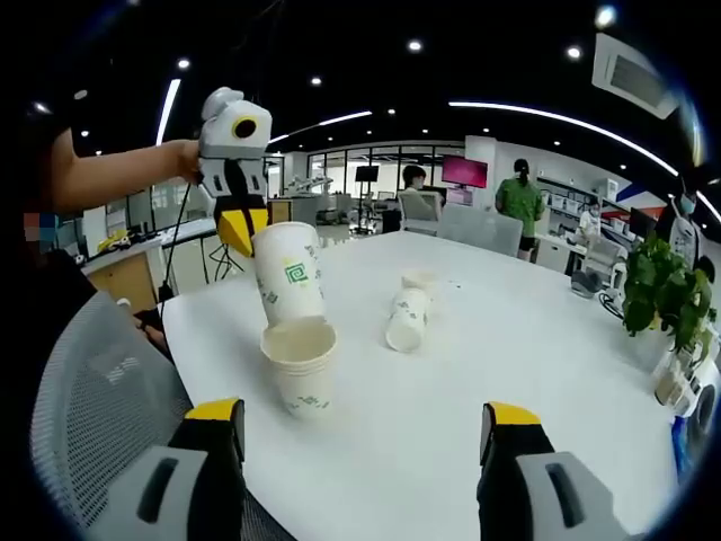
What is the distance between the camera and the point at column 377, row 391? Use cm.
27.8 cm.
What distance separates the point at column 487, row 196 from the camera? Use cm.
425.2 cm.
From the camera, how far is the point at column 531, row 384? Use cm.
26.9 cm.
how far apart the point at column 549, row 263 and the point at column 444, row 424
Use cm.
275.4 cm.
